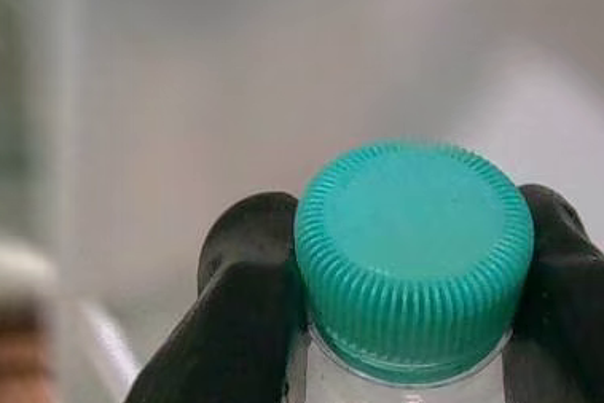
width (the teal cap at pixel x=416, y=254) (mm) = 27
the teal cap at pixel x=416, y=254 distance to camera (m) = 0.075
